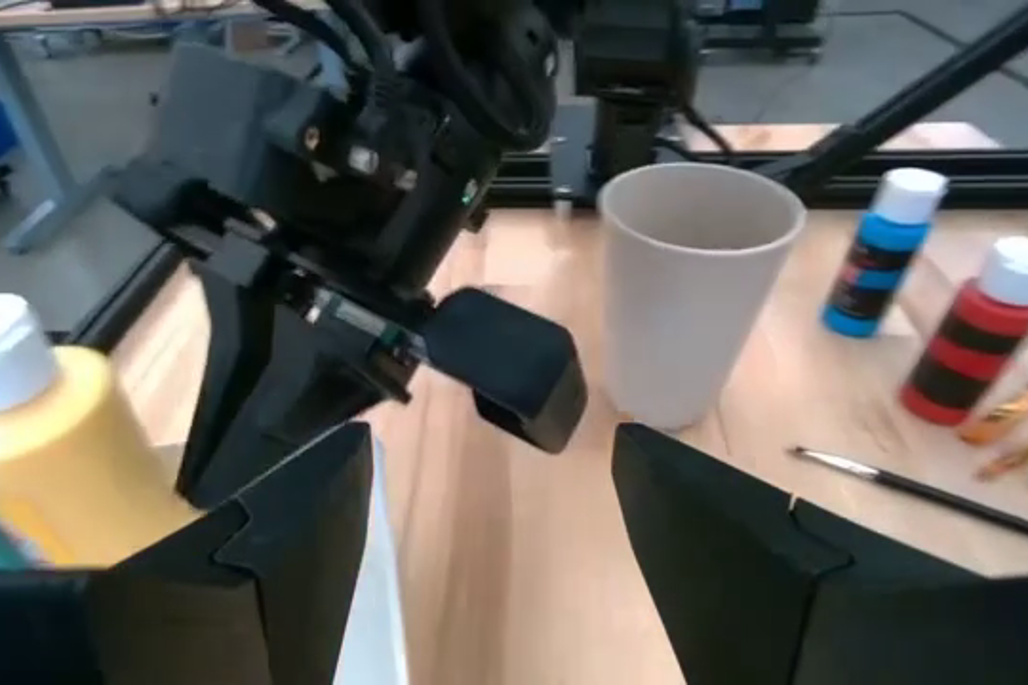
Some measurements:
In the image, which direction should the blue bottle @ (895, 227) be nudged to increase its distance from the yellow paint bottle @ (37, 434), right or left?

right

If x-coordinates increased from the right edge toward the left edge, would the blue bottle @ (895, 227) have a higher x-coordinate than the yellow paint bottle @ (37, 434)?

no

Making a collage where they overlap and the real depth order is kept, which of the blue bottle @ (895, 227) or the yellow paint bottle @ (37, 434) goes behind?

the blue bottle

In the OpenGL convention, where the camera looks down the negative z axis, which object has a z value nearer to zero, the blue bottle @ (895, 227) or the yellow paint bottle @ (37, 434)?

the yellow paint bottle

